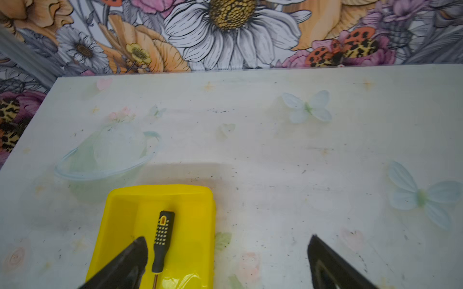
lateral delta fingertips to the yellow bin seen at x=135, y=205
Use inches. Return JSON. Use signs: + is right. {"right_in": -6.9}
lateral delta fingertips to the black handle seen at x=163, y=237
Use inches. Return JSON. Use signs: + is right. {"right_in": -4.2}
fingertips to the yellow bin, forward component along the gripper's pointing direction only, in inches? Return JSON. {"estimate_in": 7.0}
